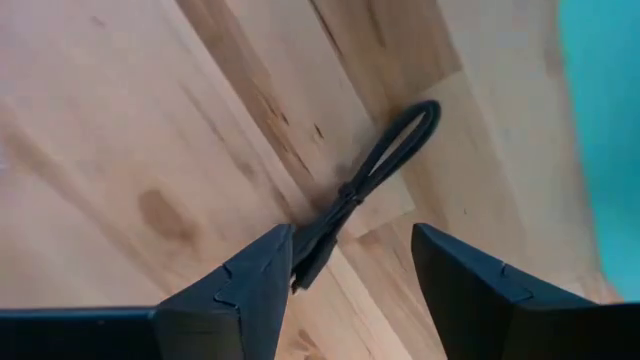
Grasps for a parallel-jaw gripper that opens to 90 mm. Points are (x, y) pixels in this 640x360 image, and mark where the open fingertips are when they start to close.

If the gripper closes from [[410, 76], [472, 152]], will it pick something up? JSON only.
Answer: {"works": false, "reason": "slips"}

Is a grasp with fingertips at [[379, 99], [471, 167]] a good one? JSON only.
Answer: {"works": false, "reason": "slips"}

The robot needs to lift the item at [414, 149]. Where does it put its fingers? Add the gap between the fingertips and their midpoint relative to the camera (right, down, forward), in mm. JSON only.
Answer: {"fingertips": [[315, 178], [373, 215]], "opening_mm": 34, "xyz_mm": [9, 8, 153]}

